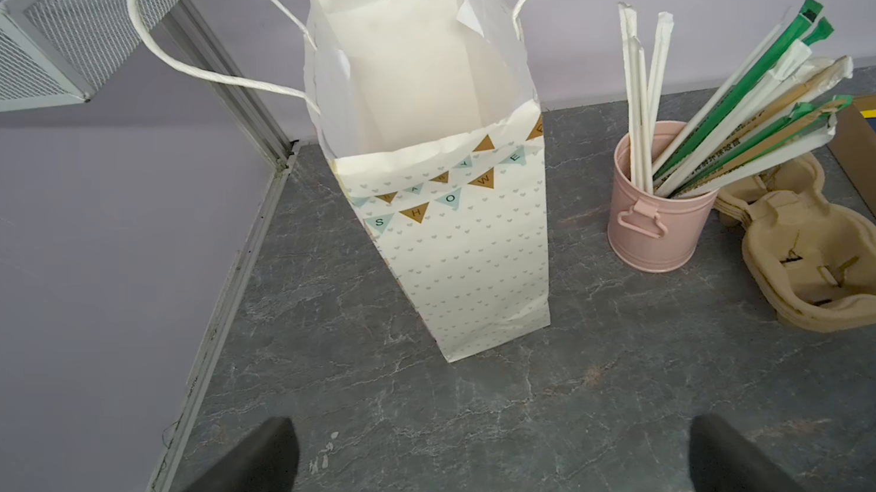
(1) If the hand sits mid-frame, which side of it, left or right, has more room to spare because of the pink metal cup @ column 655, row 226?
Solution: Left.
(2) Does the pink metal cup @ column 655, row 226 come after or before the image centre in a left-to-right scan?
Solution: After.
